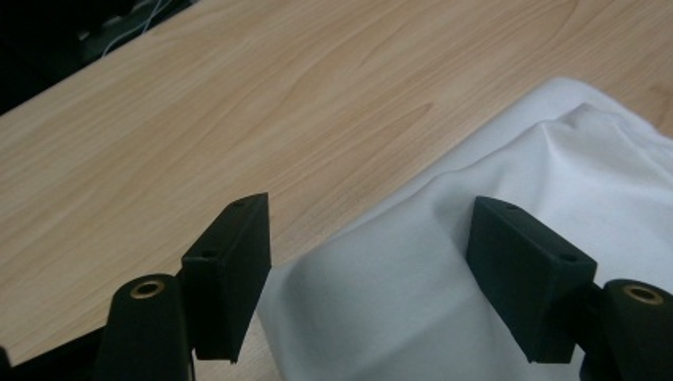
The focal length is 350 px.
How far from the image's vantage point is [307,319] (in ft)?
0.323

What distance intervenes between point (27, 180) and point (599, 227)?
0.273 meters

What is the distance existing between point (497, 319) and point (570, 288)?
0.026m

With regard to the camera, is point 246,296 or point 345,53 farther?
point 345,53

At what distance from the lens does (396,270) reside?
96mm

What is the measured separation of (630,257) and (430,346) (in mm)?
54

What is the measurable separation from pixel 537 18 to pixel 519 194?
132 millimetres

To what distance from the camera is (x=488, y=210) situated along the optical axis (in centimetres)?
8.7

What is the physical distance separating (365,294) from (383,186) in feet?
0.208

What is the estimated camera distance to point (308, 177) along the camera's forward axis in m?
0.160

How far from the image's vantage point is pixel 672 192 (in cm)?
8.6

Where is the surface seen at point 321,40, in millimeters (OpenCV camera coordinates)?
(-9, -89, 204)

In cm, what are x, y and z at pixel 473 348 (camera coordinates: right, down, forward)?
(3.4, 3.9, 8.5)

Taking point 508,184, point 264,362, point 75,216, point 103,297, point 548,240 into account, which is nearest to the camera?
point 548,240

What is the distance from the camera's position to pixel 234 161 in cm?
17.3

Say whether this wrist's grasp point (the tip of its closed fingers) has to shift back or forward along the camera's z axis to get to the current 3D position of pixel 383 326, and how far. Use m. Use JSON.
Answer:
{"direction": "back", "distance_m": 0.022}

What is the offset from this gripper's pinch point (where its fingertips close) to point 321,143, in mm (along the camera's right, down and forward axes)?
(-17, -30, 54)

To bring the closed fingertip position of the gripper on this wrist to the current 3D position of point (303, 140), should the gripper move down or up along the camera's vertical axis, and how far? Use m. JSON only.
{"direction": "up", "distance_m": 0.032}

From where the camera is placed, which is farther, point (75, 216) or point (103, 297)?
point (75, 216)

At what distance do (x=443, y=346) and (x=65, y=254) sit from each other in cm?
18.0

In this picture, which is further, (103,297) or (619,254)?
(103,297)

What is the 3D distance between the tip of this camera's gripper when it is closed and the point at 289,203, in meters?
0.052

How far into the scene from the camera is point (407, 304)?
0.092 metres

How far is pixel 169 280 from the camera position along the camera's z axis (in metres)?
0.067

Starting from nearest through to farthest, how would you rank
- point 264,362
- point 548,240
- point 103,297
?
point 548,240 < point 264,362 < point 103,297

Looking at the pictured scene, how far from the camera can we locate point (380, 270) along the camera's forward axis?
0.316ft

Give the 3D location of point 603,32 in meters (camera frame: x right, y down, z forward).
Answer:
(0.128, -0.076, 0.164)
